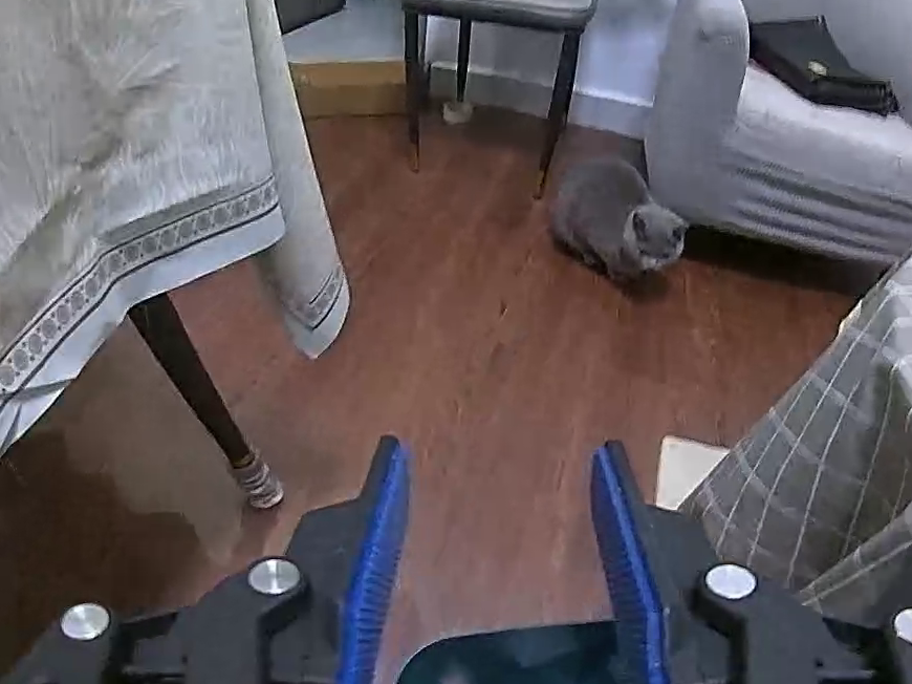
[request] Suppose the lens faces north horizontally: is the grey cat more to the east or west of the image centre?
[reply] east
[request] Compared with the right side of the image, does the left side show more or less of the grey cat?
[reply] less
